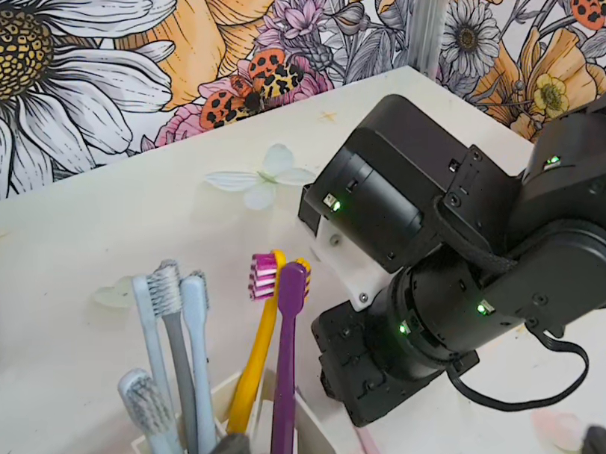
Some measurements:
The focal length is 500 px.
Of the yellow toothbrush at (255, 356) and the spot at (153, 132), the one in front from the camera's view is the yellow toothbrush at (255, 356).
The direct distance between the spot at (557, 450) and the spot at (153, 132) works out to 20.8 inches.
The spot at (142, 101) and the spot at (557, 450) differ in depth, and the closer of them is the spot at (557, 450).
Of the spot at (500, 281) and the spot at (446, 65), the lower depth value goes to the spot at (500, 281).
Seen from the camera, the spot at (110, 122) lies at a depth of 24.0 inches.
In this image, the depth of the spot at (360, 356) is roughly 12.1 inches.
